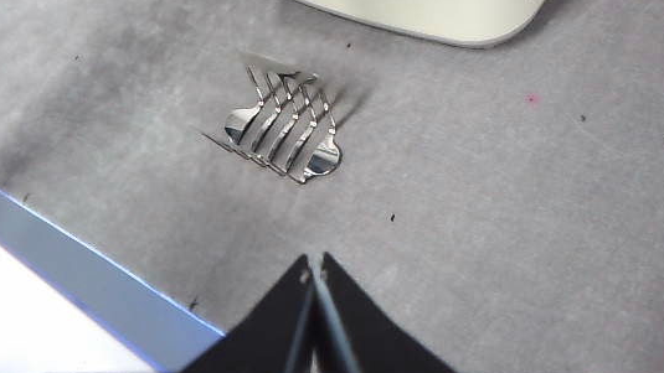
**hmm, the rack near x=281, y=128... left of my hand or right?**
left

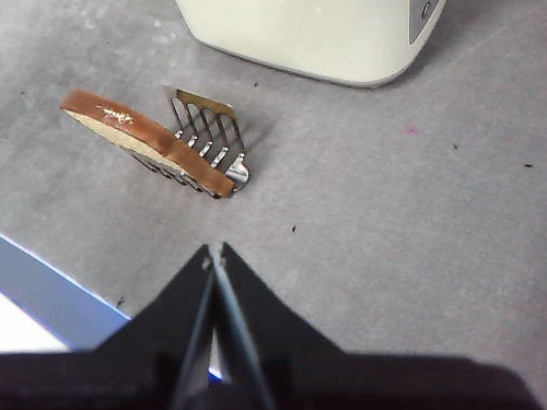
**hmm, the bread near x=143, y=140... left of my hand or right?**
left

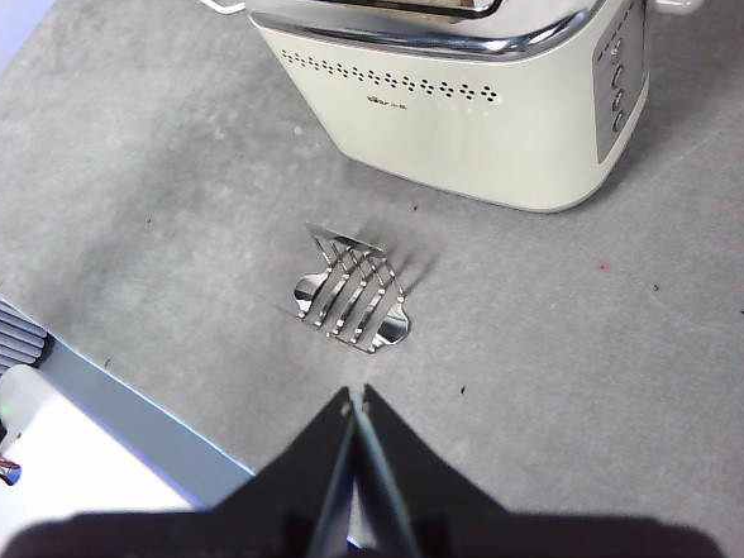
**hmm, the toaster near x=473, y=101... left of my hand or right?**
right

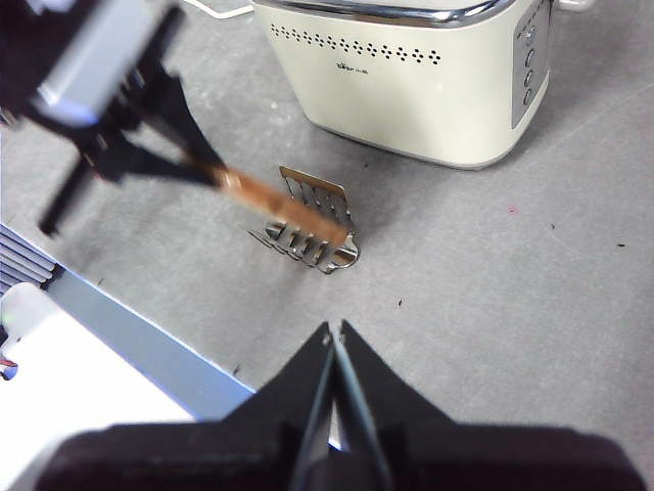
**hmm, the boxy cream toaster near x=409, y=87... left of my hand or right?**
right

